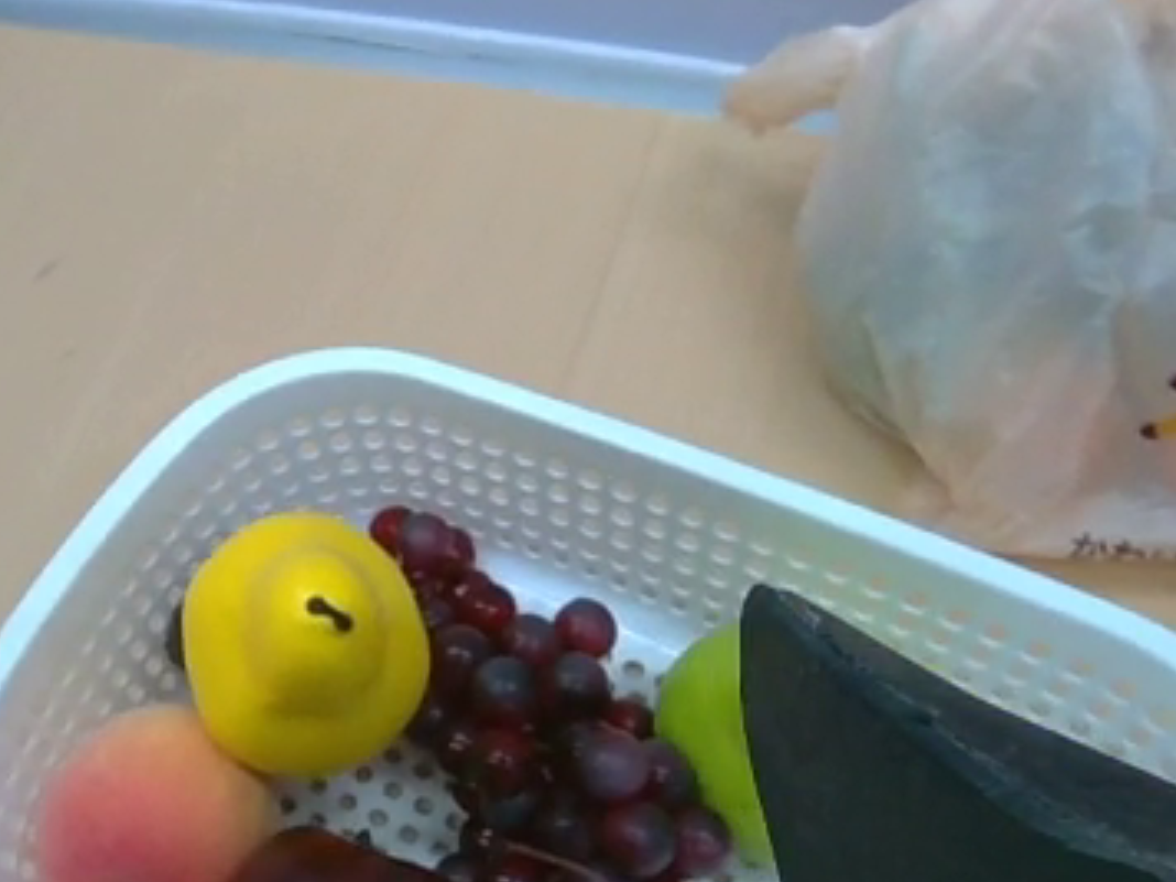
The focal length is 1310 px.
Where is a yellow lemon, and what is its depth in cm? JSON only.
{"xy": [295, 635], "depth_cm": 33.7}
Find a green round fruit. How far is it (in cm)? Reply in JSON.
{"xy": [698, 735], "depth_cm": 37.2}
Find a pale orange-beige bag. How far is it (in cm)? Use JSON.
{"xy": [1121, 252], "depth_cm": 37.4}
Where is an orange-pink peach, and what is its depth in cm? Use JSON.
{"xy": [143, 824], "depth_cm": 36.6}
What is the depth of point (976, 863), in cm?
8.8
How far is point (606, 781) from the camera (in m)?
0.35
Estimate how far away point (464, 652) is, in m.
0.39
